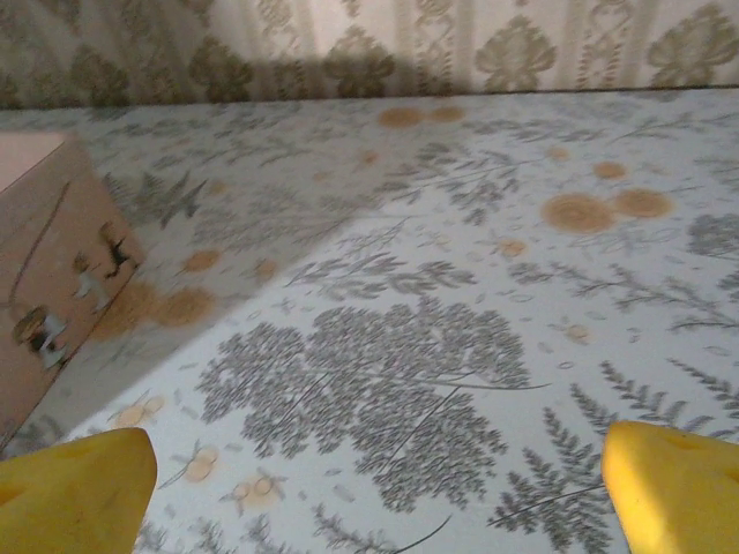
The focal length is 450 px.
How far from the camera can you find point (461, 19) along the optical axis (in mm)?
365

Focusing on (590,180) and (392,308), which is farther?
(590,180)

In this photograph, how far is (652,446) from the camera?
7.9cm

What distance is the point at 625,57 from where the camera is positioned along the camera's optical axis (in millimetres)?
368

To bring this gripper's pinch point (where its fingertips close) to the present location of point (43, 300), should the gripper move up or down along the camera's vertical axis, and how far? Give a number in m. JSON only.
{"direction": "up", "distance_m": 0.024}

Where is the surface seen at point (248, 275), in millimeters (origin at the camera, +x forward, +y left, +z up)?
(268, 73, 0)

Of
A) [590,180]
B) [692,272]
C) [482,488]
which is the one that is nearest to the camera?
[482,488]

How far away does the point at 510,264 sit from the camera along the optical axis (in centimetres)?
25.1

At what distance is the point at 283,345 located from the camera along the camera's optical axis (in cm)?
22.8

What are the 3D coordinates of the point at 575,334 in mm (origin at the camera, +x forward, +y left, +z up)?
(214, -97, -28)

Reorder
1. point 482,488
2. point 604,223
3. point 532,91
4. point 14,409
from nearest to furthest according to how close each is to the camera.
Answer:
1. point 482,488
2. point 14,409
3. point 604,223
4. point 532,91

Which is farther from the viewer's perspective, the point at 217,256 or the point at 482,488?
the point at 217,256

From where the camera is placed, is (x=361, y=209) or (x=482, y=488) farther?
(x=361, y=209)

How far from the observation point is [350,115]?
1.301ft

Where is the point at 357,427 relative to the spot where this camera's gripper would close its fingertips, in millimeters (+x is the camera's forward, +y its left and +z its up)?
(99, 7, -29)

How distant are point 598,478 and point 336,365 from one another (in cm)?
11.8

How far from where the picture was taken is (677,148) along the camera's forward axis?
0.313 m

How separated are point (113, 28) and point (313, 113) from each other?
21.3cm

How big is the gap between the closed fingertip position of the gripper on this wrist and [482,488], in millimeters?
98

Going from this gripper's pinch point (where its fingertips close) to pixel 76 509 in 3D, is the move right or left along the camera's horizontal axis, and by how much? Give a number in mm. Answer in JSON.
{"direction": "left", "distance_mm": 48}

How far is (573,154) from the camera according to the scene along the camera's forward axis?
12.64 inches

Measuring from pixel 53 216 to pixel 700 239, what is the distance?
0.343 meters

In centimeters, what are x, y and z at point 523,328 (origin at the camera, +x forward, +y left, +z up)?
(22.0, -7.4, -2.6)

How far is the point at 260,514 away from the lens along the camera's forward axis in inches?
6.76

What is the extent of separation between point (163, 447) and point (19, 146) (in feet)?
0.559

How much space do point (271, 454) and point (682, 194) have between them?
0.282 m

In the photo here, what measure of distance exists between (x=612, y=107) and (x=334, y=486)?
1.159ft
